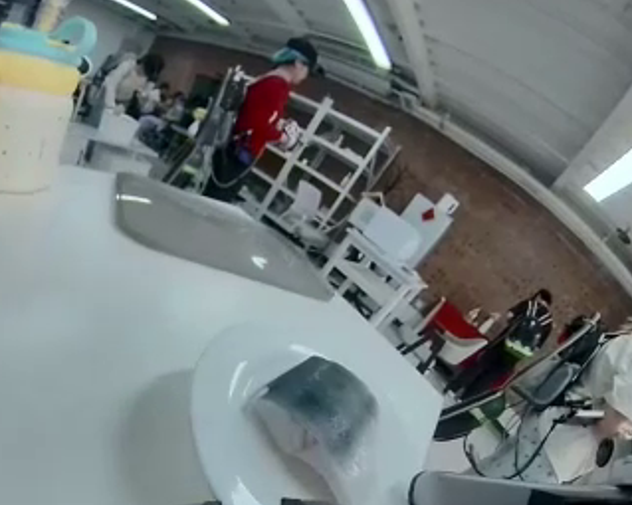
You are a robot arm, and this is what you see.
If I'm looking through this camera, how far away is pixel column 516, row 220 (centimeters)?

approximately 381.1 cm

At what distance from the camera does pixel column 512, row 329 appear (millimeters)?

approximately 2961 mm

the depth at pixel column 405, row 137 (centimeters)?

approximately 433.0 cm

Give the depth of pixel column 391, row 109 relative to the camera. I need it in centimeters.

approximately 443.8 cm

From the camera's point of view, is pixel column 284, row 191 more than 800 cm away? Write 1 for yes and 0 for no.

0

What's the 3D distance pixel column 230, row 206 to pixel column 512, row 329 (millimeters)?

approximately 3323 mm

